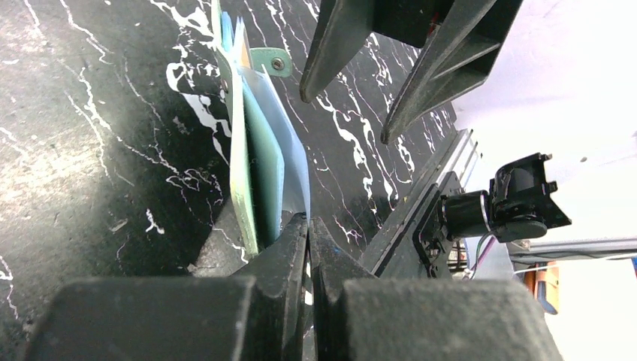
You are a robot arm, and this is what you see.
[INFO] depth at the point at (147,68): 20.0cm
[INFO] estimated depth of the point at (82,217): 15.9cm
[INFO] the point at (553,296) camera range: 67.2cm
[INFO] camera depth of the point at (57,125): 16.0cm
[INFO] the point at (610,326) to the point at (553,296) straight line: 13.7cm
